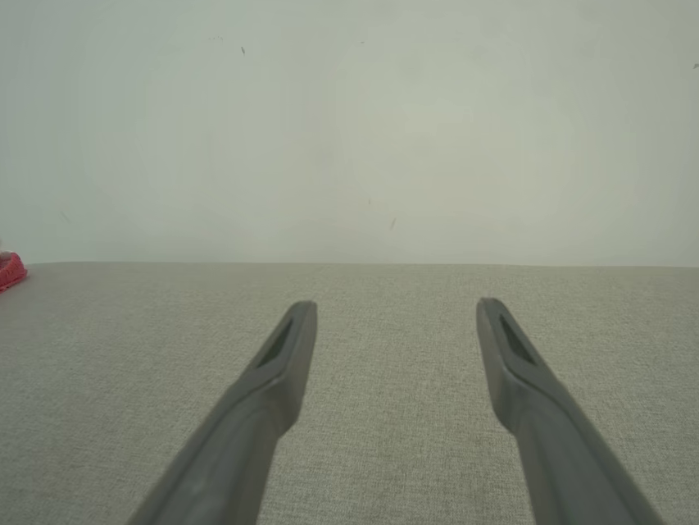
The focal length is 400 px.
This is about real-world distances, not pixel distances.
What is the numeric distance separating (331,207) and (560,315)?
403 mm

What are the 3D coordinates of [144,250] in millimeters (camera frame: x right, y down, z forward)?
(-356, -19, 771)

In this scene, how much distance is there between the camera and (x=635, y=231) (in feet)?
1.682

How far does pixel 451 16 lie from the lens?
19.72 inches

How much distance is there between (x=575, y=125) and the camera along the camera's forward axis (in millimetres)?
495

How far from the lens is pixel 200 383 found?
0.297 m

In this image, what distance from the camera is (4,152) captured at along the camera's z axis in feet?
2.557

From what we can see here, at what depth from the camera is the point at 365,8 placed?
0.529 m

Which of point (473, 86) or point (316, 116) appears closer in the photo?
point (473, 86)

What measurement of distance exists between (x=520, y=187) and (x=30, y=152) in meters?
0.809

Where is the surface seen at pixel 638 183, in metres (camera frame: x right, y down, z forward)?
(0.388, -0.110, 0.492)

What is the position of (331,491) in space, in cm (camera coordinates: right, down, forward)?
(-1.0, 12.0, 20.2)

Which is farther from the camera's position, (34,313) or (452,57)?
(452,57)

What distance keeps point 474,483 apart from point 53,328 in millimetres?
402

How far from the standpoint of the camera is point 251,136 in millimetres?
634

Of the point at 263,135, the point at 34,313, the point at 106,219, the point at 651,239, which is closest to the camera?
the point at 34,313

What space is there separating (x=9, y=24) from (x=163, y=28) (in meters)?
0.267

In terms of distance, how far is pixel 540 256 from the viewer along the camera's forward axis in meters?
0.565

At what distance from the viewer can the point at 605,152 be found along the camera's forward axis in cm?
49.3

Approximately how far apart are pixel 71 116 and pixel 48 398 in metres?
0.565

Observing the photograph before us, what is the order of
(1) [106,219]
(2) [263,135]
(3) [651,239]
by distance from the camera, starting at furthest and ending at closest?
(1) [106,219]
(2) [263,135]
(3) [651,239]

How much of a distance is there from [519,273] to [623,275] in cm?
10.7
